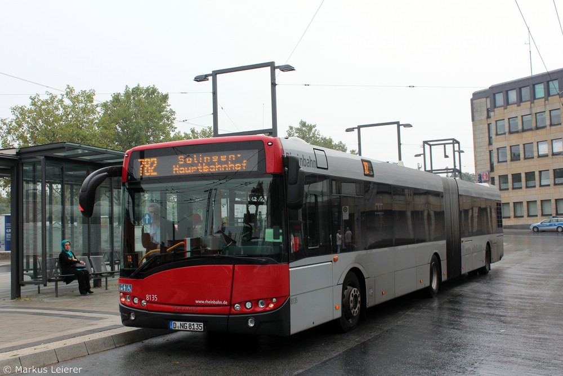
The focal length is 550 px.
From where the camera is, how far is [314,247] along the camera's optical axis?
786 centimetres

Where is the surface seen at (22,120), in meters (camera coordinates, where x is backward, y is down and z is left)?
(-44.28, -5.38, 20.80)

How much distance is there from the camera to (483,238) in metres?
17.8

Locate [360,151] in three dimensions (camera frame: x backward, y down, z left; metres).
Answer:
(-28.31, -1.85, -4.03)

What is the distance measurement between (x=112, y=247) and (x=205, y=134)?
164 ft

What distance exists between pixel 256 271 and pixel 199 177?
4.98 feet

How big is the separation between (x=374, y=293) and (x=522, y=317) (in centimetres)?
287

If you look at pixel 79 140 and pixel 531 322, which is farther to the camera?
pixel 79 140

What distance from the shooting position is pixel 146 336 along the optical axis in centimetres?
858

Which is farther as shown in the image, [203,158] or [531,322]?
[531,322]

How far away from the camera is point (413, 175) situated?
493 inches

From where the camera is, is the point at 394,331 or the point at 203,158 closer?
the point at 203,158

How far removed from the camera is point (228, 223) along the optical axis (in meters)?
7.11

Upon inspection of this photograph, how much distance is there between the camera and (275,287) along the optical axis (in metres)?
6.91

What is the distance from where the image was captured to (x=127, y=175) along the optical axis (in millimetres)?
7863

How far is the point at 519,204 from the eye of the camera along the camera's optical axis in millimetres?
67500

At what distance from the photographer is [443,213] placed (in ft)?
46.6

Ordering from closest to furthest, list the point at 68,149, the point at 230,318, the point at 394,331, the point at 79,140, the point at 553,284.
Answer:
the point at 230,318
the point at 394,331
the point at 68,149
the point at 553,284
the point at 79,140

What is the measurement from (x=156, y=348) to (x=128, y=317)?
682mm

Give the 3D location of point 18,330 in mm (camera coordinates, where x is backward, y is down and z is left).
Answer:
(-8836, 2271, 4205)

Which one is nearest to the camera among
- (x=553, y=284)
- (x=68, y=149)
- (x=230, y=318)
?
(x=230, y=318)

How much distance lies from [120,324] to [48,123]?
3947 centimetres

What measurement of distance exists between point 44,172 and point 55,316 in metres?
4.40
